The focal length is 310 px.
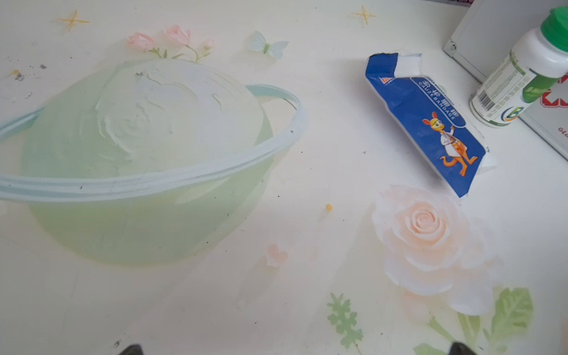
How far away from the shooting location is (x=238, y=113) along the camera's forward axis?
0.31m

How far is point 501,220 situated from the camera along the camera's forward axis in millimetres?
281

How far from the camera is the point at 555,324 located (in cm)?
23.7

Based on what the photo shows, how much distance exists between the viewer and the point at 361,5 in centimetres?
41.8

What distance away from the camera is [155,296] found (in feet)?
0.71

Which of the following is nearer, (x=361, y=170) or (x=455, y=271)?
(x=455, y=271)

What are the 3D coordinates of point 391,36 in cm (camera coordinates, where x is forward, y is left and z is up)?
(39.6, -14.0, 17.0)

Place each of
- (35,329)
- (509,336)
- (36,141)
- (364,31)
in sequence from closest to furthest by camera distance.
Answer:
(35,329), (509,336), (36,141), (364,31)

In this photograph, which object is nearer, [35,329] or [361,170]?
[35,329]

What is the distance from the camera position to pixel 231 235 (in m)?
0.24

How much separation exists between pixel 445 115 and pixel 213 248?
236 mm

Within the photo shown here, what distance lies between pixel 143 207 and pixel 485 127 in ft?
1.19

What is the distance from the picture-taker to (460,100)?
1.172 feet

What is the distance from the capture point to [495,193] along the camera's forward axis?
295 millimetres

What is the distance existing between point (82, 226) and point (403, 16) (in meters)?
0.44

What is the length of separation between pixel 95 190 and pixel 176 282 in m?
0.10

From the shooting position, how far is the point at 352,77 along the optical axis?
0.35 meters

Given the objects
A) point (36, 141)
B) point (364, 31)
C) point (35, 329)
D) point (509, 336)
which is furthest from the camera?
point (364, 31)

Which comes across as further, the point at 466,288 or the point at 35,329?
the point at 466,288

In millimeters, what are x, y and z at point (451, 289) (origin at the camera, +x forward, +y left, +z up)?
(242, -139, -87)

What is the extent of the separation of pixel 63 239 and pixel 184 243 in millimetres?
83

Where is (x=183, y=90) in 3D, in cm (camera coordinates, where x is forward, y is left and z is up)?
(31.2, 9.9, 8.0)

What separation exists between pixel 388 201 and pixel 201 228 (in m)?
0.17
